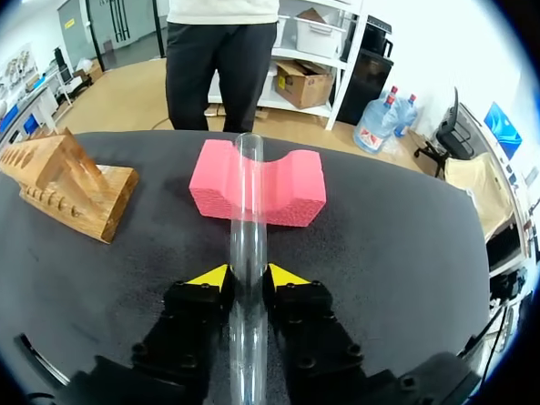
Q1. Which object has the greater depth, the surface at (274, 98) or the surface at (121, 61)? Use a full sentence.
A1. Given the surface at (274, 98) and the surface at (121, 61), the farther one from the lens is the surface at (121, 61).

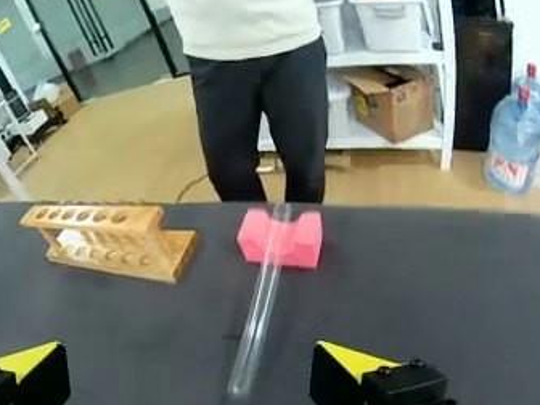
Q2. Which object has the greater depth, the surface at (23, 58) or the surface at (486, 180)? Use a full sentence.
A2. Given the surface at (23, 58) and the surface at (486, 180), the farther one from the lens is the surface at (23, 58).

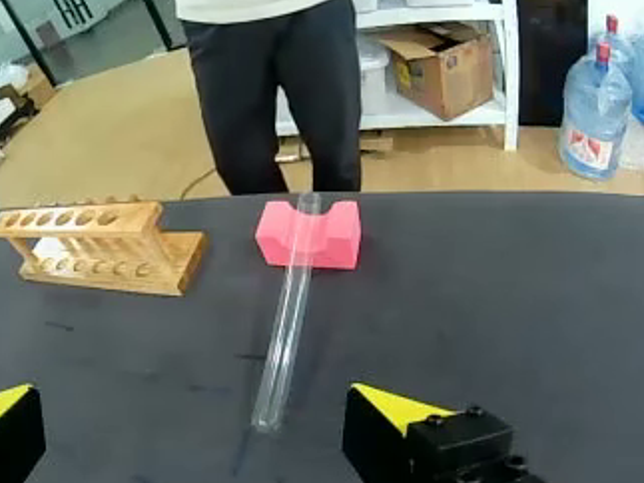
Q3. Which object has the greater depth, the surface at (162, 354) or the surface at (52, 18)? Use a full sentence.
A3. Given the surface at (162, 354) and the surface at (52, 18), the farther one from the lens is the surface at (52, 18).

